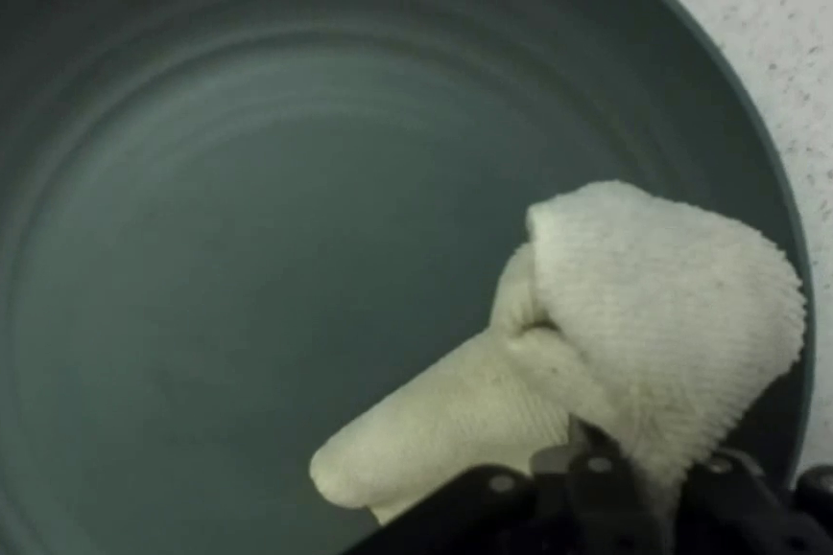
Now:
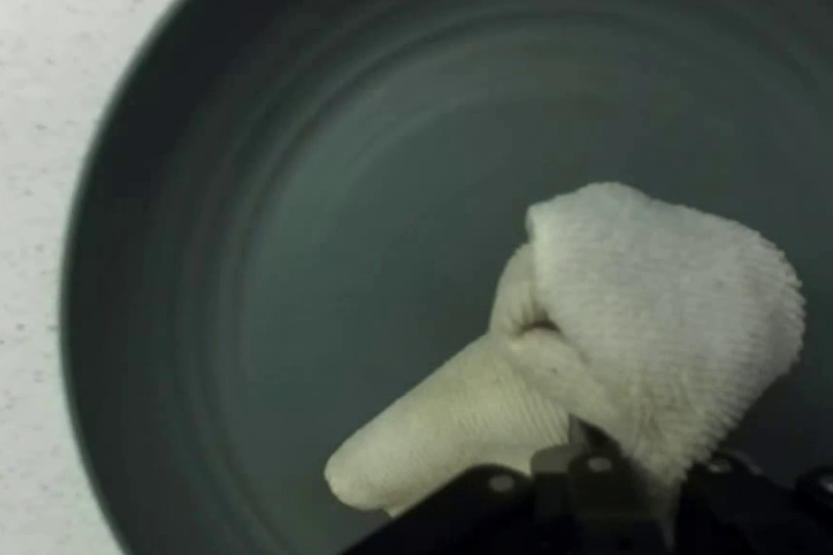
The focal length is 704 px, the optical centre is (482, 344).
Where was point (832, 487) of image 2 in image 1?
on the gripper
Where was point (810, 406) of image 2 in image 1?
hidden
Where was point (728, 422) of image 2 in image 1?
on the gripper
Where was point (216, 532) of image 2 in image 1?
out of view
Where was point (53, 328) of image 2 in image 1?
out of view
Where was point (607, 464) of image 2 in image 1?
on the gripper
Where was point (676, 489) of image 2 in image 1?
on the gripper
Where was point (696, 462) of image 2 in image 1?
on the gripper
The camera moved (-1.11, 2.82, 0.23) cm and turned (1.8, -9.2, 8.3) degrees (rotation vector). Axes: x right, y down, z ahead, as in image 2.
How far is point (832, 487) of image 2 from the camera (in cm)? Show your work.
In image 1: it moves with the camera, so can't triangulate
Estimated depth ≈ 11.8 cm
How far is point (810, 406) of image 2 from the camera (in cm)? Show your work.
In image 1: hidden, so can't triangulate
Estimated depth ≈ 21.2 cm
